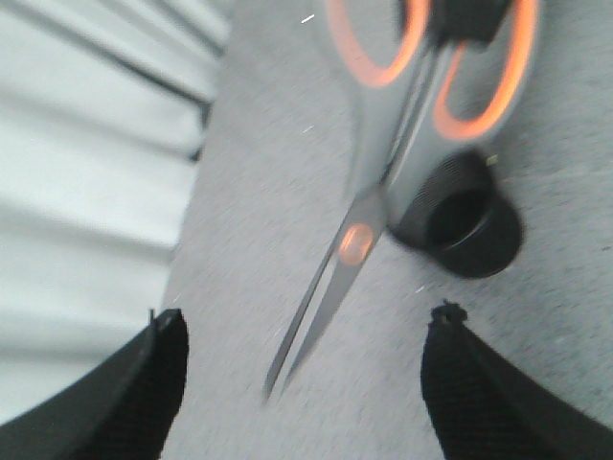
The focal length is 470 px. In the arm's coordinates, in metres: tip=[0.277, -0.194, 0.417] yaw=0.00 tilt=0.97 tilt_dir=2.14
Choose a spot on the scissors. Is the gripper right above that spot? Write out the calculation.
Scissors: pixel (416, 149)
Spot straight below the gripper: (552, 400)
Error right in the image ≈ -0.002 m
Error up in the image ≈ 0.100 m
Image right, in the arm's axes = (cos(yaw), sin(yaw)) = (cos(0.00), sin(0.00)) = (1.000, 0.000)
Image up, in the arm's axes = (-sin(yaw), cos(yaw)) = (0.000, 1.000)
Move = error right × image right + error up × image up = -0.002 × (1.000, 0.000) + 0.100 × (0.000, 1.000) = (-0.002, 0.100) m
Goal = tip + move = (0.277, -0.194) + (-0.002, 0.100) = (0.275, -0.094) m
Length of the move = √((-0.002)² + 0.100²) = 0.100 m
Lined up (within 0.02 m)? 0.100 ≥ 0.02, so no
